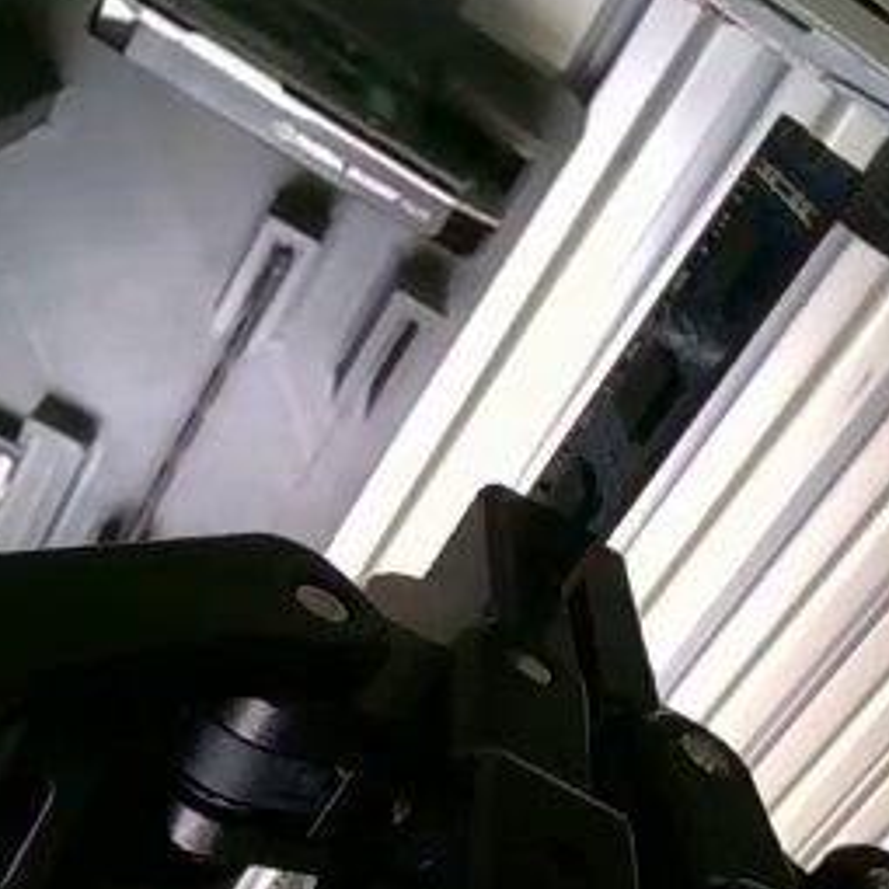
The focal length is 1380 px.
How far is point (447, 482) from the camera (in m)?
0.39
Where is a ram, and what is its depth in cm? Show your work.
Pixel: (685, 325)
Edges: (580, 507), (822, 148)
Span in the image = √((822 - 580)² + (507 - 148)²) = 433 px
Physical span ≈ 4.4 cm
Depth = focal length × physical span / span in the image = 1380 × 4.4 / 433 = 14.0 cm
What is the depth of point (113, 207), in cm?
35.1
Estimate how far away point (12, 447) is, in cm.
37.4
